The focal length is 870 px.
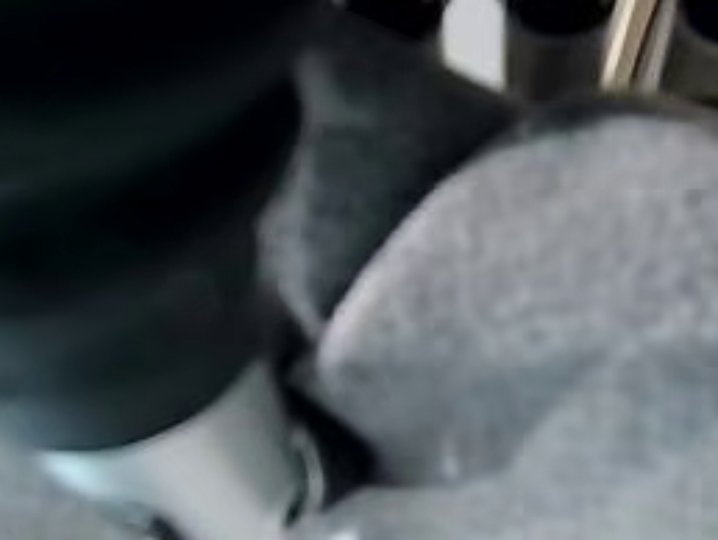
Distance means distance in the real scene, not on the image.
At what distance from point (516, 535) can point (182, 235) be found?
4.2 centimetres

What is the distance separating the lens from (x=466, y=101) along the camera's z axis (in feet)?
0.322

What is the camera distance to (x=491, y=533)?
0.083 meters

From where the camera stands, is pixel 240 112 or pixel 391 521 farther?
pixel 391 521

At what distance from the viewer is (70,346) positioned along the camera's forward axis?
0.226ft

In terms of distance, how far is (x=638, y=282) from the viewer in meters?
0.079

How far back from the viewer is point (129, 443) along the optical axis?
78mm

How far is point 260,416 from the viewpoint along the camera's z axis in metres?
0.083

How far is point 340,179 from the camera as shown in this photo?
97 mm

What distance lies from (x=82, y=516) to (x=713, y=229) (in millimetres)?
71

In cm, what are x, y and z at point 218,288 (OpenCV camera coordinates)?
(-1.1, 0.2, 7.2)

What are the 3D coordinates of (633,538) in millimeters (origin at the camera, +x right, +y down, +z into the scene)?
(25, 24, 76)

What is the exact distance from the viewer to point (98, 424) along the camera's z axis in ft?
0.249

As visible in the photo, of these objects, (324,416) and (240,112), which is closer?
(240,112)

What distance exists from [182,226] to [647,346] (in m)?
0.042

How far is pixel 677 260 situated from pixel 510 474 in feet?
0.085

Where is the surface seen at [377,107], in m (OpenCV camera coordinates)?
(0.002, -0.017, 0.096)

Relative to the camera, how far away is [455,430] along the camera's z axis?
0.278 ft
